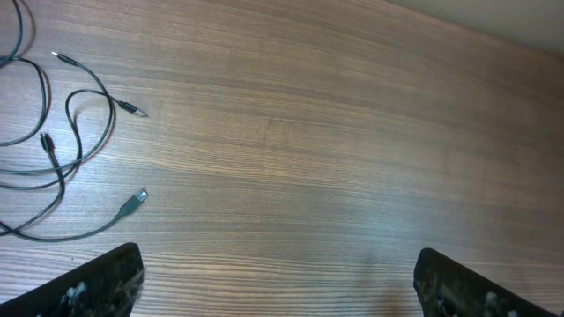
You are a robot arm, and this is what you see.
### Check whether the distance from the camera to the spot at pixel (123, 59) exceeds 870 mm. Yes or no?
no

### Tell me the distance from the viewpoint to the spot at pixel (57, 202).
about 379 mm

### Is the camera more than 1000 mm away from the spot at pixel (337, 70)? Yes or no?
no

